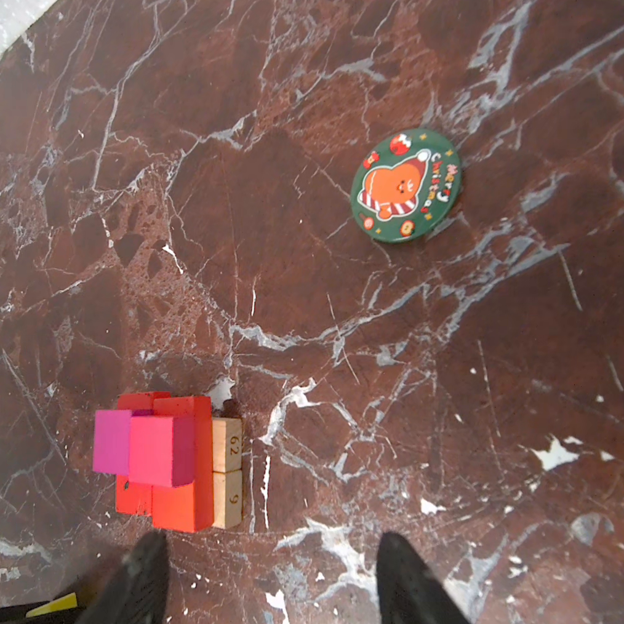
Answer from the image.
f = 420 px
Where's the tower @ column 164, row 460 relative to the claw, left or right?
left
Project the fingertip-to-tower @ column 164, row 460 vector onto the approach axis: how long is it? (in cm) A rough figure will do. Digits only.
8
